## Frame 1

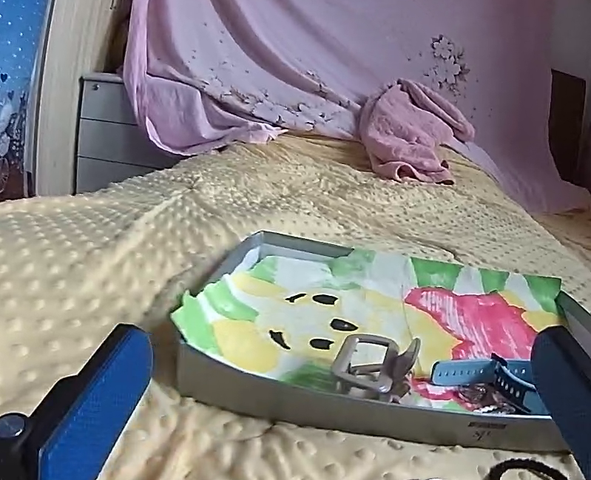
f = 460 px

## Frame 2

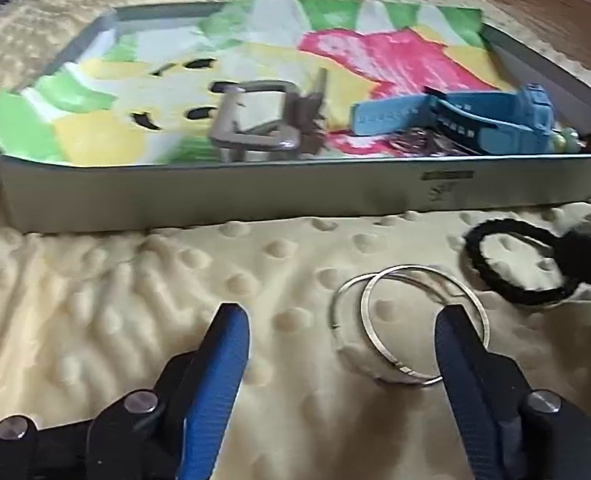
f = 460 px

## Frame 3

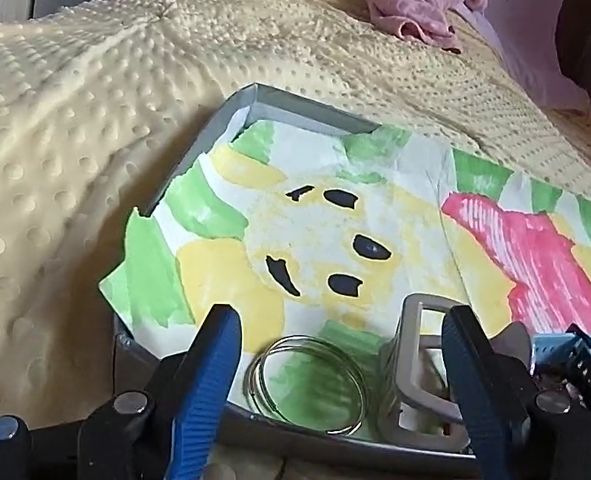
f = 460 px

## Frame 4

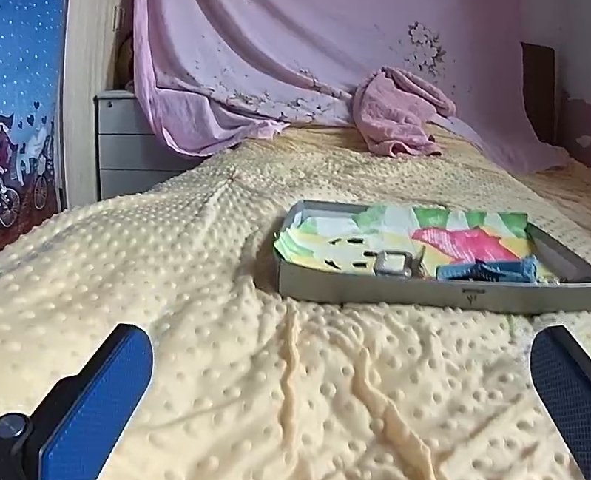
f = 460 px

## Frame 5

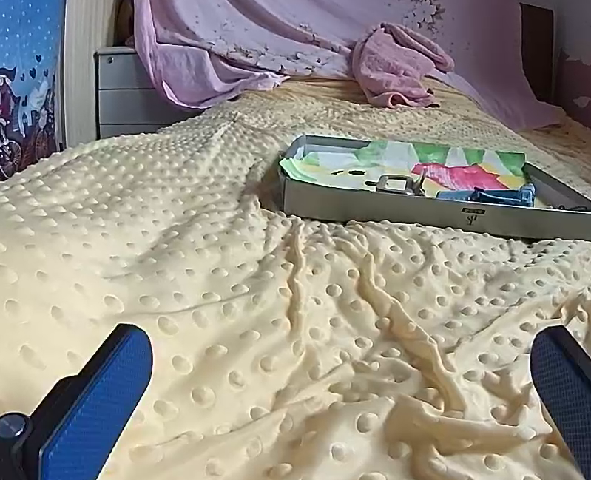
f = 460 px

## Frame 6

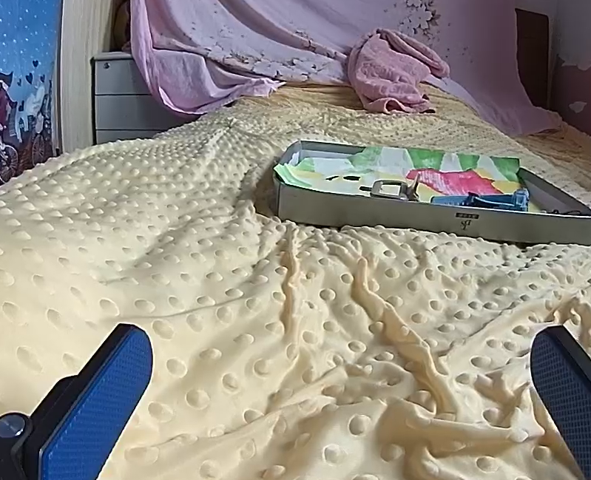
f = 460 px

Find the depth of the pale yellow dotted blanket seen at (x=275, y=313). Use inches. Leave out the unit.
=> 10.9
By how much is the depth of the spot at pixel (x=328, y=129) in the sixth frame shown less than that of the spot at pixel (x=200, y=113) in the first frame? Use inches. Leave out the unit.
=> 14.9
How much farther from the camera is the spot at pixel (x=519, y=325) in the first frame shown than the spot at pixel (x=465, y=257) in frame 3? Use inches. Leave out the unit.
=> 5.2
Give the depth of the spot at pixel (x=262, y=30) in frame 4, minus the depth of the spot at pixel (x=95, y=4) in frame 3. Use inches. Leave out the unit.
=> 44.5
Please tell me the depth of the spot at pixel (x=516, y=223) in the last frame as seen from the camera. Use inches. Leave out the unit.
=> 16.1
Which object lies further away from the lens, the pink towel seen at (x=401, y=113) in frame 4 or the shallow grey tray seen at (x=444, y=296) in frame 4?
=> pink towel
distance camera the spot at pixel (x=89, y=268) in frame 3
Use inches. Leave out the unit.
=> 6.5
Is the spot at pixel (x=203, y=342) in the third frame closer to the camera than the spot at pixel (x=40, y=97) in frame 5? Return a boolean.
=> true
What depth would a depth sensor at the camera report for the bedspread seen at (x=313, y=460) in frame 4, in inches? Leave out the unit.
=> 9.4
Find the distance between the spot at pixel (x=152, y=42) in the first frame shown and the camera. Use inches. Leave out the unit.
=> 52.9
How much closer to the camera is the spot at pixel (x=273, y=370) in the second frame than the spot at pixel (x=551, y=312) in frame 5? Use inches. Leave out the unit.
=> 6.2
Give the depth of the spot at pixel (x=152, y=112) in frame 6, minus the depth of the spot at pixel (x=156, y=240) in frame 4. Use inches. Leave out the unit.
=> 39.7
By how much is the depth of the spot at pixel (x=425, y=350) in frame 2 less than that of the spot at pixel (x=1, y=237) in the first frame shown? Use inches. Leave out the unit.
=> 7.5
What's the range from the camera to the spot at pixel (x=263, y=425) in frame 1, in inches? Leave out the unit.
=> 9.4
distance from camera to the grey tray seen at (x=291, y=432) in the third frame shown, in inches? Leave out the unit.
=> 4.6
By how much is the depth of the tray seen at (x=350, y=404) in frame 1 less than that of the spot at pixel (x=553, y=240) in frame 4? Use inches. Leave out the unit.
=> 12.1
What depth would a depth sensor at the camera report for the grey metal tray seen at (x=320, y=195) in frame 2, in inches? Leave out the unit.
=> 6.7
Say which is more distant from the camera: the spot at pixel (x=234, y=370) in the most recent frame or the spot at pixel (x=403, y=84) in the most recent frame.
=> spot at pixel (x=403, y=84) in the most recent frame
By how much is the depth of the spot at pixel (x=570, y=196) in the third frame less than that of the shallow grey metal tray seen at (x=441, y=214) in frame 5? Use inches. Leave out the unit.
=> 2.6
